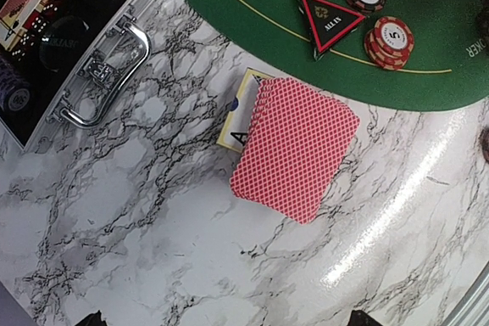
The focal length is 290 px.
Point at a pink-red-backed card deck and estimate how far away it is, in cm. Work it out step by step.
Pixel: (294, 148)
Endpoints: (266, 205), (315, 90)
Span in pixels = √((315 − 266)² + (205 − 90)²) = 125 px
Physical span ≈ 8.9 cm
Depth = focal length × physical span / span in pixels = 290 × 8.9 / 125 = 20.6 cm
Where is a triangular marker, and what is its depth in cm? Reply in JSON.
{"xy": [330, 16], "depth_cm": 20.6}
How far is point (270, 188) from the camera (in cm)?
19.7
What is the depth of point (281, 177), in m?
0.196
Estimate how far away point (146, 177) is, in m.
0.246
